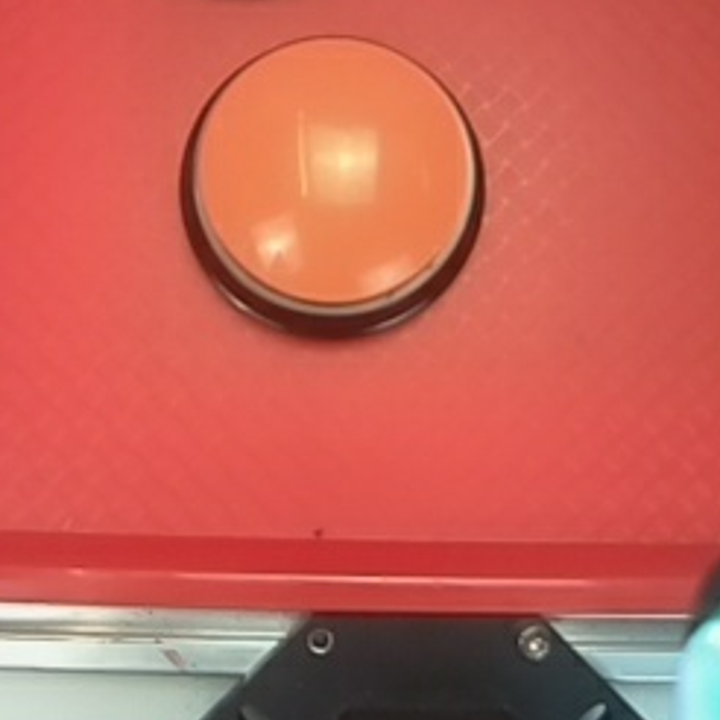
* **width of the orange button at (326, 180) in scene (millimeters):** 79
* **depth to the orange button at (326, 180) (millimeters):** 254
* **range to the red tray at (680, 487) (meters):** 0.286
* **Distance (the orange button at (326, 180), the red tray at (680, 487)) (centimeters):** 13.9
